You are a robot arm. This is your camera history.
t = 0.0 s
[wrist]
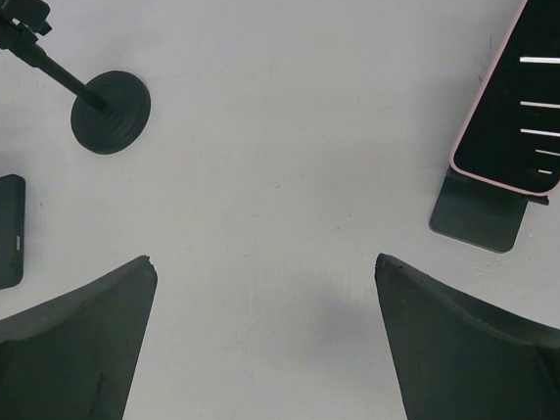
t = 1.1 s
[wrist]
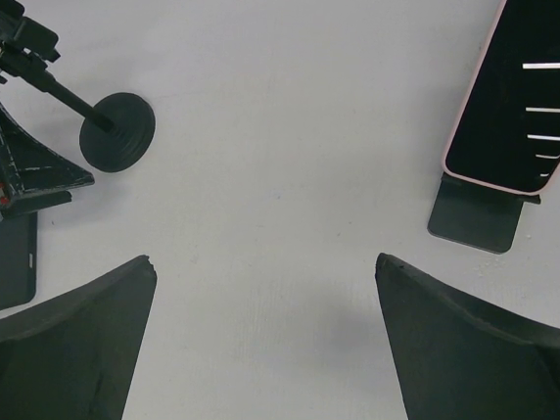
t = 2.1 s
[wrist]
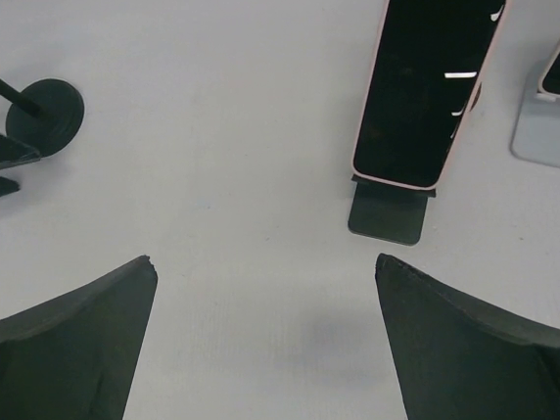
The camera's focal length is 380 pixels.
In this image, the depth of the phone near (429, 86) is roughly 27 cm.
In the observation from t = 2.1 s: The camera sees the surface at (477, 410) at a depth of 8 cm.
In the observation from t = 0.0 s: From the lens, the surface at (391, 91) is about 40 cm away.
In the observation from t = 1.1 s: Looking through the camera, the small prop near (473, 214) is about 35 cm away.
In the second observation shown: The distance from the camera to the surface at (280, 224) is 41 cm.
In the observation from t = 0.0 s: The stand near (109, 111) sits 47 cm from the camera.
